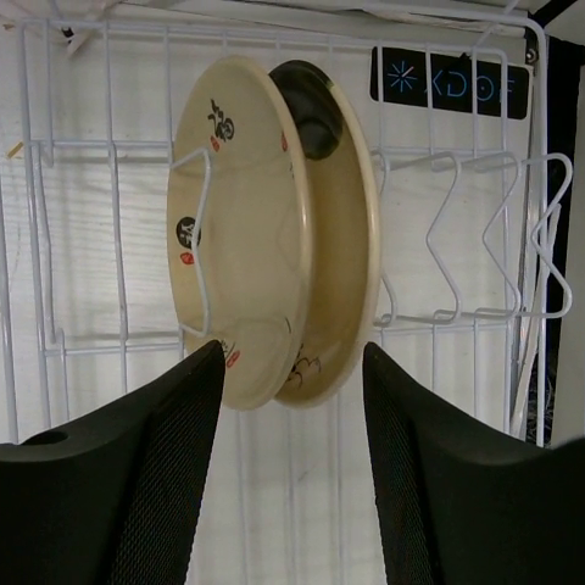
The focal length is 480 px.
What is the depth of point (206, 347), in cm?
13.4
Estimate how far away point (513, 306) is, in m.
0.33
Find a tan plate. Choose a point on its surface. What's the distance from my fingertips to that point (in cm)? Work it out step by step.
Where the fingertips would meet: pixel (293, 353), depth ≈ 14.9 cm
Tan plate: pixel (255, 250), depth ≈ 20.9 cm
Ahead = object depth − fingertip depth = 20.9 − 14.9 = 6.0 cm
Right of the fingertips ≈ -1.9 cm
Down from the fingertips ≈ -3.8 cm
Straight-line distance = √(ahead² + right² + down²) = √(6.0² + (-1.9)² + (-3.8)²) = 7.4 cm
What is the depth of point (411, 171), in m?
0.30
